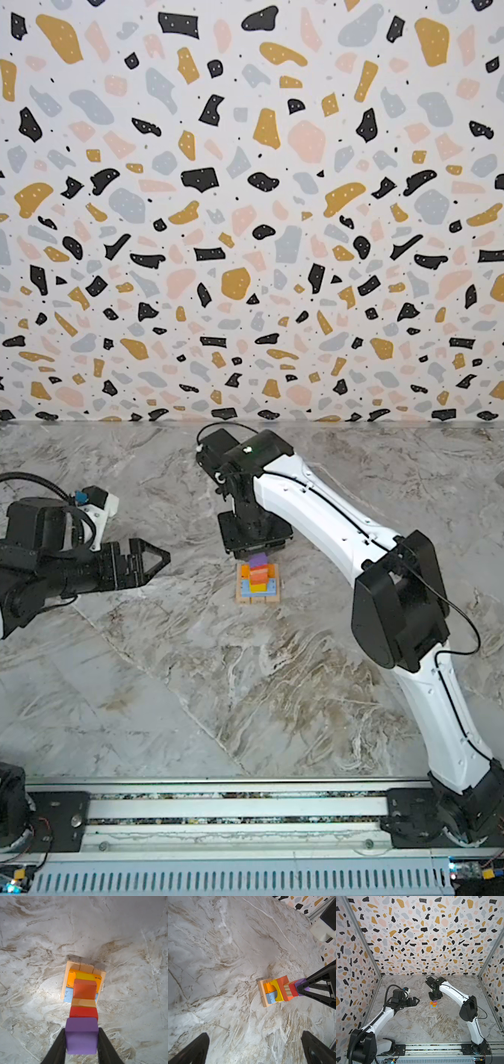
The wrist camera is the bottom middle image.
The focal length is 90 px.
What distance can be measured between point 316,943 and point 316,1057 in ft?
2.43

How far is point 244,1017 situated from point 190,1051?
0.589 feet

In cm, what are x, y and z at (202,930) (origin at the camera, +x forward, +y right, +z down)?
(24.4, -11.9, -11.3)

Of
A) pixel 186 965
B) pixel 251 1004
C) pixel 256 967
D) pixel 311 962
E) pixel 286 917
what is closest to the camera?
pixel 186 965

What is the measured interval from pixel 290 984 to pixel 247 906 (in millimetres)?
304

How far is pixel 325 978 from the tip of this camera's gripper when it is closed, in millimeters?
142

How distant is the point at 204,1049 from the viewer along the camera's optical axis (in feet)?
0.28

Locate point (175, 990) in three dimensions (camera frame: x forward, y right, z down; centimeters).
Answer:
(18.7, -14.5, 1.9)

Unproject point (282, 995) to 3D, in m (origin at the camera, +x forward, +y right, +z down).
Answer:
(0.246, 0.080, 0.040)

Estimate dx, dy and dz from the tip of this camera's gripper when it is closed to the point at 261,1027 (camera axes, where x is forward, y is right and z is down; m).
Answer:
(0.169, 0.023, 0.070)

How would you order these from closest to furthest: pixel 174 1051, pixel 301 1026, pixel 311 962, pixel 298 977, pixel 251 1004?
pixel 174 1051, pixel 251 1004, pixel 301 1026, pixel 298 977, pixel 311 962

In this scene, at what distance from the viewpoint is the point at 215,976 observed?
0.760ft

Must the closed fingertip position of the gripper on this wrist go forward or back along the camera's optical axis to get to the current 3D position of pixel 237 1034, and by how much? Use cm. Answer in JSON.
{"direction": "forward", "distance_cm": 13.2}

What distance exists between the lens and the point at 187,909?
0.24 metres

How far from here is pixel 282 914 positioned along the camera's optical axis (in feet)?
1.55

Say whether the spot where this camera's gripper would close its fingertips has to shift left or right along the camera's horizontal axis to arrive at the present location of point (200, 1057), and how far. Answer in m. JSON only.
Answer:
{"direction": "left", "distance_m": 0.049}

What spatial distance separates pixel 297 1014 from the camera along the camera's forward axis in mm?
354

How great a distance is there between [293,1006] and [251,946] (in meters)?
0.26

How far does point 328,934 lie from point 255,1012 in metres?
0.22

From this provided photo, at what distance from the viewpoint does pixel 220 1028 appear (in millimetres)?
209

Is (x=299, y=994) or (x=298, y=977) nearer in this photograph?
(x=299, y=994)

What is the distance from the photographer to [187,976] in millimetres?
203

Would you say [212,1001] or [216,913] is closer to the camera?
[212,1001]

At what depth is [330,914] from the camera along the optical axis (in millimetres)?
130

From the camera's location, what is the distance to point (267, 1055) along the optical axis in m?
0.25

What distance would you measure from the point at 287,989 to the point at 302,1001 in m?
0.21

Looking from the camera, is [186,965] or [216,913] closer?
[186,965]
